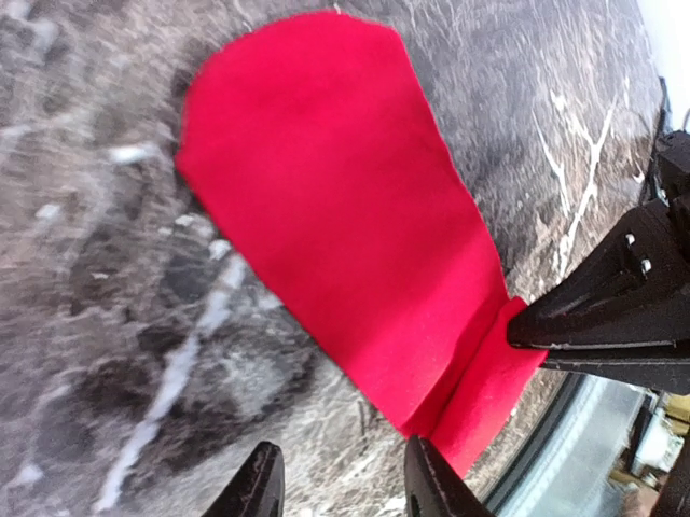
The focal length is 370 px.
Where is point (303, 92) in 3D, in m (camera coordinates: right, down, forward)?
(-0.009, -0.047, 0.096)

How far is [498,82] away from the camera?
5.66 inches

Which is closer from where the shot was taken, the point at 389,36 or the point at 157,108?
the point at 157,108

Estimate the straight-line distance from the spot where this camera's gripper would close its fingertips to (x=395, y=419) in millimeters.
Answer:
40

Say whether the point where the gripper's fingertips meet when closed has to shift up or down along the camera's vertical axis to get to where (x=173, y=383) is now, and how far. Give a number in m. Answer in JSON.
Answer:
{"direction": "up", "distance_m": 0.019}

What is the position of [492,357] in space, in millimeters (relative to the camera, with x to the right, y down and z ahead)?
(60, 38, 132)

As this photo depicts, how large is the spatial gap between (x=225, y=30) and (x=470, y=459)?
164 millimetres

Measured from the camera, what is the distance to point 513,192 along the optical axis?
15.7cm

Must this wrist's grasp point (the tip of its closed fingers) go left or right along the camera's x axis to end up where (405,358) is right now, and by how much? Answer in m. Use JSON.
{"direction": "right", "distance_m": 0.022}

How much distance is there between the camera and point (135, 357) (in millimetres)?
83

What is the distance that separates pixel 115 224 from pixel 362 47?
0.087m

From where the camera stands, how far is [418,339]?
0.123 meters

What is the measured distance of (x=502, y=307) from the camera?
0.480ft

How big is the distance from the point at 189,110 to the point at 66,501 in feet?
0.386

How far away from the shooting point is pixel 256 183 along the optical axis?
0.093 metres

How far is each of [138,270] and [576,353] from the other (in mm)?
146

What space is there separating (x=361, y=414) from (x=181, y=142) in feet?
0.348

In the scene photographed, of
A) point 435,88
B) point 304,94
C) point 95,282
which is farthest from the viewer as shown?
point 435,88

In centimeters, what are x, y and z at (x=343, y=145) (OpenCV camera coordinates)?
(0.2, -3.3, 10.4)

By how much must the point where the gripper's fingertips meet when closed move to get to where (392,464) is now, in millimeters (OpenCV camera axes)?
(22, 35, 50)

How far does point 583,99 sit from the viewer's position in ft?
0.650

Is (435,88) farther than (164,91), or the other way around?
(435,88)

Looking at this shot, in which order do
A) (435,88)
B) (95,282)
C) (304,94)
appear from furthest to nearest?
(435,88) → (304,94) → (95,282)

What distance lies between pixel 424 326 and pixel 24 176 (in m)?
0.126

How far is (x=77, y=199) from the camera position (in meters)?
0.071

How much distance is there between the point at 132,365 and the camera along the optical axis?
0.083 m

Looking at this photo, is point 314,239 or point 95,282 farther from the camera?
point 314,239
